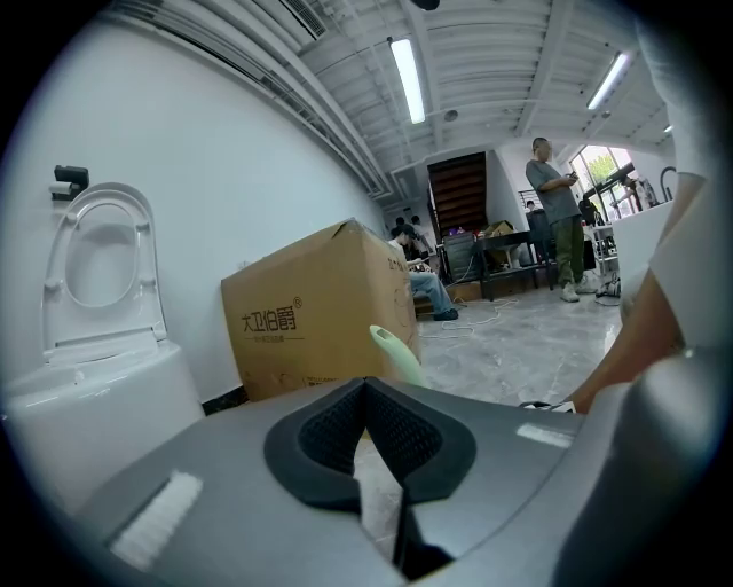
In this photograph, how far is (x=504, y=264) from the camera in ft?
7.13

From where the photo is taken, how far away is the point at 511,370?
0.55 meters

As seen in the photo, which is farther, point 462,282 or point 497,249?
point 462,282

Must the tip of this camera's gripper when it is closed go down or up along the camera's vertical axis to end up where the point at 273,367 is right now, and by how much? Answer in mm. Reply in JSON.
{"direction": "down", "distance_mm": 231}

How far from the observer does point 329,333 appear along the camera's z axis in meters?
0.46

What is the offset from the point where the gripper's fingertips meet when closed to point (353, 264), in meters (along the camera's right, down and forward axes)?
(-0.036, -0.124, 0.317)

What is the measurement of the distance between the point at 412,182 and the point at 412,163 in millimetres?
664

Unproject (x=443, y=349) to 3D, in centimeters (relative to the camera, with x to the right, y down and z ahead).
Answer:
(49.5, 35.5, 99.8)

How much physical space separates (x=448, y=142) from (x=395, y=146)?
946 millimetres

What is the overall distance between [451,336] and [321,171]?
2194 millimetres

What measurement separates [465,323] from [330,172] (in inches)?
93.00

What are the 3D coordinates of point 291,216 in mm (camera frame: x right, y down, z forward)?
(-590, -617, 1269)

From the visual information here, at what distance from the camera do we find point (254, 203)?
954mm

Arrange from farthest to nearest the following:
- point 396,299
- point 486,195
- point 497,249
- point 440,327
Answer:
1. point 486,195
2. point 497,249
3. point 440,327
4. point 396,299

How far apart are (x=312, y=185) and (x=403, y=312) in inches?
66.72

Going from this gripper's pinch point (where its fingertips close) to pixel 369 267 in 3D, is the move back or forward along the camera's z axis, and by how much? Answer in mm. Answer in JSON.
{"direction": "forward", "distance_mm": 318}

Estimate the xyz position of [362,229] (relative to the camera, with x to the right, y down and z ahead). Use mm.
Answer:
(-6, -163, 434)

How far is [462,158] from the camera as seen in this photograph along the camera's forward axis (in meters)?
2.60

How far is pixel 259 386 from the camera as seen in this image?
2.131 feet

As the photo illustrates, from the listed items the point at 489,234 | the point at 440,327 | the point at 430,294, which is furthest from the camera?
the point at 489,234

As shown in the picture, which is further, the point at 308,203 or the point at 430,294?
the point at 430,294

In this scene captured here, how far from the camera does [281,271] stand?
51.6cm

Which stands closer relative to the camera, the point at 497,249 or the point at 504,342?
the point at 504,342

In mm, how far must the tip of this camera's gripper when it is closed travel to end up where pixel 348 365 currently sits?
375

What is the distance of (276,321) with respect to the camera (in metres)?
0.54

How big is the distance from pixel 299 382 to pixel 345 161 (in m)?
2.81

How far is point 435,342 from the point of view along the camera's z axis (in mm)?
1146
